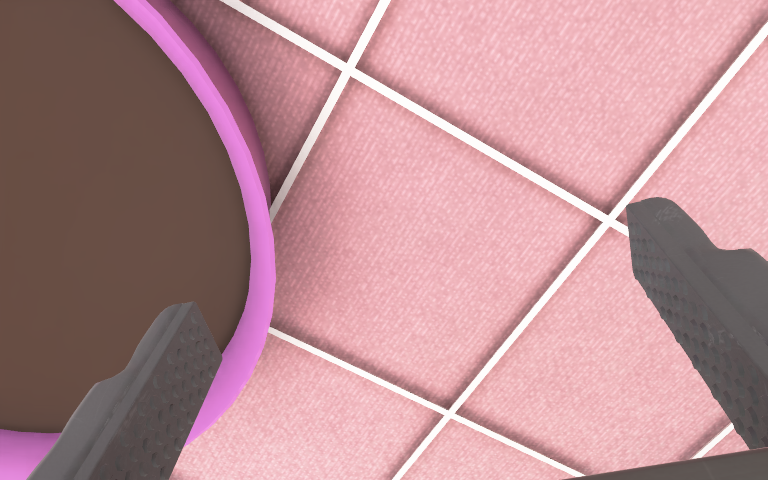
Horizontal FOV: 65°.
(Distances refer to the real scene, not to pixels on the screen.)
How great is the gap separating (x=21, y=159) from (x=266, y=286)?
0.12 m

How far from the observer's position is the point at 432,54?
0.28m

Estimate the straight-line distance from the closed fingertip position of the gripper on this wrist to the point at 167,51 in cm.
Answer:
14.1

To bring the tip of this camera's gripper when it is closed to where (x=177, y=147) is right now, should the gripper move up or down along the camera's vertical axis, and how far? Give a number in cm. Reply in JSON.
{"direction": "up", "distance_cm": 5.2}

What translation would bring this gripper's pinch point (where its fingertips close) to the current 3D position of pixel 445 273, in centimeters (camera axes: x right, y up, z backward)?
(2.8, -0.6, -17.4)

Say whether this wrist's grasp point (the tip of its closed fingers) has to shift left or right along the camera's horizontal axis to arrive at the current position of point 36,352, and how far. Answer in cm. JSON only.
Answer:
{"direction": "left", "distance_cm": 18.6}

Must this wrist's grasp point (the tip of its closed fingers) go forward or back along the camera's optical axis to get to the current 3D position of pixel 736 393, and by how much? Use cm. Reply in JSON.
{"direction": "back", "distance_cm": 5.8}

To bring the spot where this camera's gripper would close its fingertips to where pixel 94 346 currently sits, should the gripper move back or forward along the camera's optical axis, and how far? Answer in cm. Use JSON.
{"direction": "forward", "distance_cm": 15.2}

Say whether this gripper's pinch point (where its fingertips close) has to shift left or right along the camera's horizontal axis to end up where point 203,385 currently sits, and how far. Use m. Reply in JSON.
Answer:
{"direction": "left", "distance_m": 0.052}

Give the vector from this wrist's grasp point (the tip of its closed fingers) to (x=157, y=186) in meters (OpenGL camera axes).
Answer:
(-0.107, 0.036, -0.112)

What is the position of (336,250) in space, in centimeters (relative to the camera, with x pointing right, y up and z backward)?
(-2.6, -0.6, -32.3)

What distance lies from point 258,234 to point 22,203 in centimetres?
11.3

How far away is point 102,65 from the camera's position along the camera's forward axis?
0.24m

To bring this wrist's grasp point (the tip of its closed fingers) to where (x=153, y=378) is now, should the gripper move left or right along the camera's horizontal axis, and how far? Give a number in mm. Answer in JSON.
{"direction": "left", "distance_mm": 57}

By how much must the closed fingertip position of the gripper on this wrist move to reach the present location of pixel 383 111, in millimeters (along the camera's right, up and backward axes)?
(-6, 74, -135)

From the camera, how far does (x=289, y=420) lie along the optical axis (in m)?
0.38

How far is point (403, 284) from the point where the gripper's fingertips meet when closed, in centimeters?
17.8

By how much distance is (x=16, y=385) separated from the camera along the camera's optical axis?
0.32 m

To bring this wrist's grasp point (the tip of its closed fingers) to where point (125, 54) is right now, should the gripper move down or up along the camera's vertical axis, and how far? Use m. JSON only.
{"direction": "up", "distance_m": 0.087}

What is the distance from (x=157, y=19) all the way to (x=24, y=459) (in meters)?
0.25
